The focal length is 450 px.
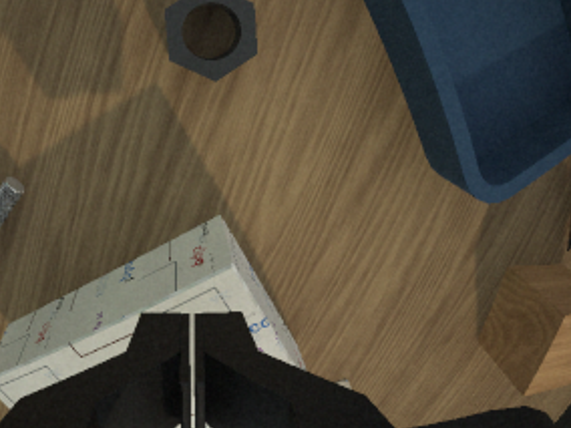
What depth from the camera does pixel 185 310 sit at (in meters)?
0.126

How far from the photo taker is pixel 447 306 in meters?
0.200

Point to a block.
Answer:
[545, 326]

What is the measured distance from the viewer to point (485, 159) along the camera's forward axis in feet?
0.543

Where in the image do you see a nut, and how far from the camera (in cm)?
[244,31], 12.1 cm

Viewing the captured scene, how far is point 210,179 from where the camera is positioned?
0.493 feet

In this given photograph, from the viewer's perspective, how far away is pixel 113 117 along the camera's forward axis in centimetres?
13.4

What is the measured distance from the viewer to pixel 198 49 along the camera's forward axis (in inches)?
5.23
